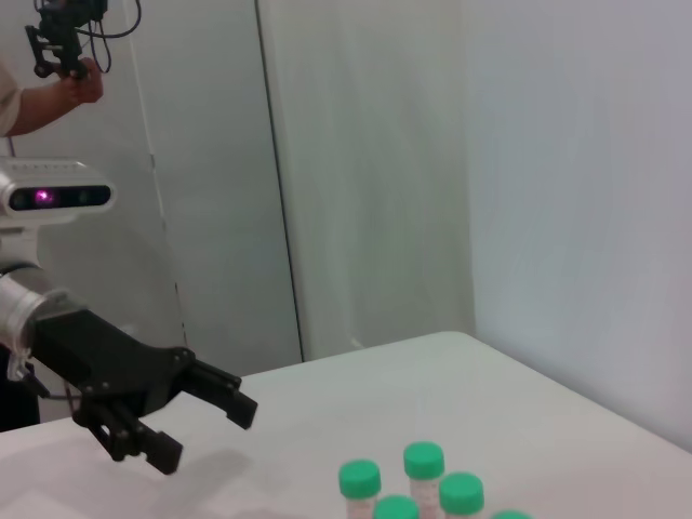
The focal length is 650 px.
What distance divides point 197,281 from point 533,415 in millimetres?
1394

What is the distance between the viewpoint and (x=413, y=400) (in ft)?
2.30

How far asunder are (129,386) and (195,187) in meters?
1.50

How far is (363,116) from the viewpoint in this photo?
4.336 ft

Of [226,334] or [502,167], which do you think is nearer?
[502,167]

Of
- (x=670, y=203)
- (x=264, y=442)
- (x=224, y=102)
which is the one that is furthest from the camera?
(x=224, y=102)

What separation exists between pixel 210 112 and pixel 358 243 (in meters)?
0.61

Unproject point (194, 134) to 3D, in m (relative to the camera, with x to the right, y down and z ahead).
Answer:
(-0.429, -0.343, 1.771)

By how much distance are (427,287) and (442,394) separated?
0.52 m

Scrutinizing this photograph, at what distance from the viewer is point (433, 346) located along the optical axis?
842mm

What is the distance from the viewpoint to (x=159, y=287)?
187.7cm

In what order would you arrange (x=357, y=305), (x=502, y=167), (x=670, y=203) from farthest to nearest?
(x=357, y=305) > (x=502, y=167) > (x=670, y=203)

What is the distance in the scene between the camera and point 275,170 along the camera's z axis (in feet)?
6.04

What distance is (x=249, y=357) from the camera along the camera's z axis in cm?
198.2

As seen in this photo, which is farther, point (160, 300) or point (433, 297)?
point (160, 300)

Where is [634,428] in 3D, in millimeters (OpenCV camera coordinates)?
(258, 154, 608)

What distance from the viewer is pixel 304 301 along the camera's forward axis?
6.181ft

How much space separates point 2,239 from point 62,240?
4.906ft

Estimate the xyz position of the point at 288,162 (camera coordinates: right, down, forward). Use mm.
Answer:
(-175, -267, 1761)

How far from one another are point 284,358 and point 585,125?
1.50 meters

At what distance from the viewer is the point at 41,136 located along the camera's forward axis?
5.576 ft

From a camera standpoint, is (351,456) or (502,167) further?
(502,167)

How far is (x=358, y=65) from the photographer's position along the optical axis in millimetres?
1301
